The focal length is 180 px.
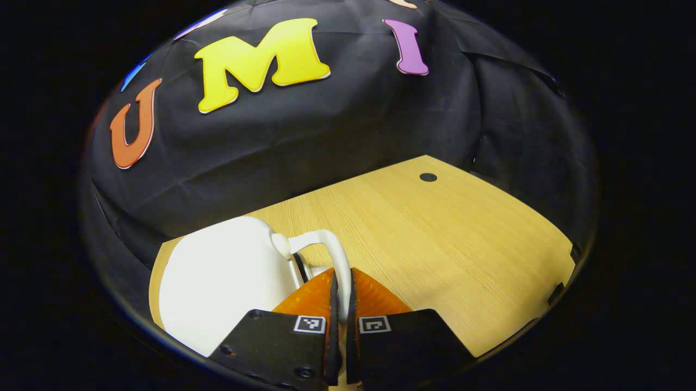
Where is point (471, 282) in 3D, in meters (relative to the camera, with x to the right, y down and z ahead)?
(0.213, 0.164, 0.203)

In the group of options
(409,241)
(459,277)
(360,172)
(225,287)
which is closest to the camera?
(225,287)

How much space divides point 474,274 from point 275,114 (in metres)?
0.563

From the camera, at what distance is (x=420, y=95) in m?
0.452

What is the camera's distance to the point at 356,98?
39.4 cm

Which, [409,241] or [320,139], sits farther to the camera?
[320,139]

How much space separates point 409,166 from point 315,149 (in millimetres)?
336

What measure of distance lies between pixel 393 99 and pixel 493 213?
0.468 m

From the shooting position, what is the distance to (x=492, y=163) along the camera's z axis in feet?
2.175

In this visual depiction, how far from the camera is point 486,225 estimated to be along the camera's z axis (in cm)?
30.5

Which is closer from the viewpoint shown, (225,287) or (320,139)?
(225,287)

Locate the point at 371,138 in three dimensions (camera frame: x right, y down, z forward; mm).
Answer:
(72, -199, 480)

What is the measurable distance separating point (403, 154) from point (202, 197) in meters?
0.656

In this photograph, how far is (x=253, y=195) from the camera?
42.4 cm

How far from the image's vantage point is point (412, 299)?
20.9 centimetres

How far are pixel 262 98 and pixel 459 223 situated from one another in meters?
0.562

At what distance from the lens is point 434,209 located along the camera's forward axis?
0.382 m

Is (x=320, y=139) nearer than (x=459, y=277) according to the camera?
No

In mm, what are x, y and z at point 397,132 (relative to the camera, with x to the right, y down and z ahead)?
(160, -236, 502)

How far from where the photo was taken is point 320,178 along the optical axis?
1.593 feet

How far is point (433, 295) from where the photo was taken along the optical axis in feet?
0.669

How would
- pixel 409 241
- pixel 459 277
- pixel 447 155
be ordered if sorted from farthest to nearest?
pixel 447 155, pixel 409 241, pixel 459 277

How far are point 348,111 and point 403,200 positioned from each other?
305 millimetres
